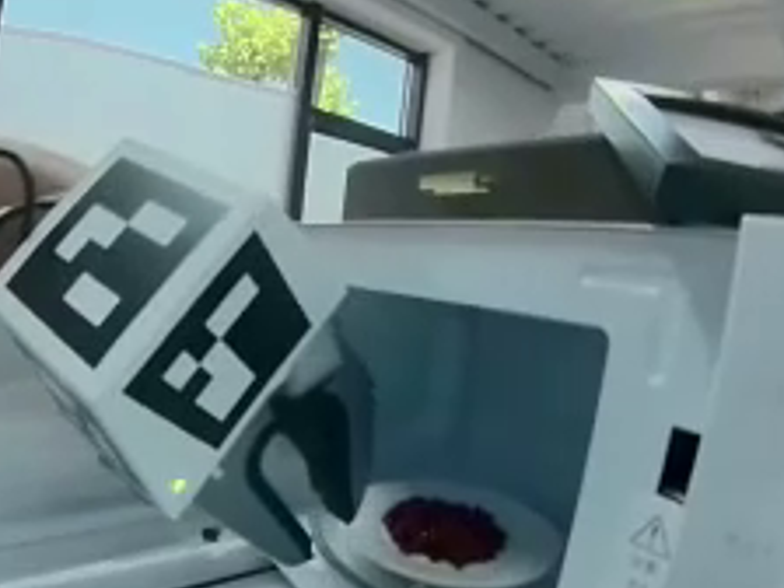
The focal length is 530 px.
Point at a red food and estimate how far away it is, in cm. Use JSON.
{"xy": [442, 530], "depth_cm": 35.2}
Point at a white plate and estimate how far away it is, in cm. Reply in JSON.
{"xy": [526, 558], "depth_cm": 32.4}
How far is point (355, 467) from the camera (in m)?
0.252
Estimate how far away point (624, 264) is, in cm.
15.1
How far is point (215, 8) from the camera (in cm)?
233.1
